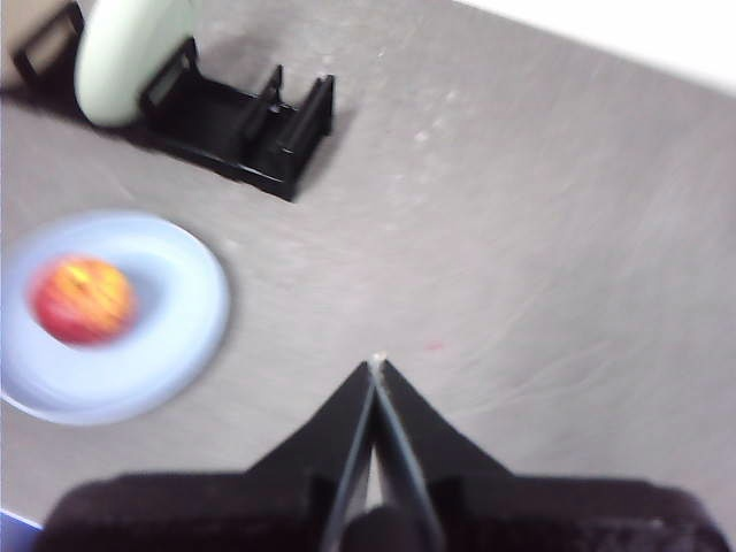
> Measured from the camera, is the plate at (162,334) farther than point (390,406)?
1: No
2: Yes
2: Yes
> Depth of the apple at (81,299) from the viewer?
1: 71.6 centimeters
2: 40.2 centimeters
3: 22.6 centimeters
2: 40.2 centimeters
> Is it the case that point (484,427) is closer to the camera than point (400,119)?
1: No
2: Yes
2: Yes
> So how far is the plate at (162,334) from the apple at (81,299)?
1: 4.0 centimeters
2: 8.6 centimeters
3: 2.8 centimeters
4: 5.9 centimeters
2: 8.6 centimeters
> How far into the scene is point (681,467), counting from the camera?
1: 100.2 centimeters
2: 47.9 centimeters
2: 47.9 centimeters
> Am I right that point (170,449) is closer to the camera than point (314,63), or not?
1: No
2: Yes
2: Yes
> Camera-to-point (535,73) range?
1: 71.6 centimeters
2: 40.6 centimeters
1: 71.6 centimeters
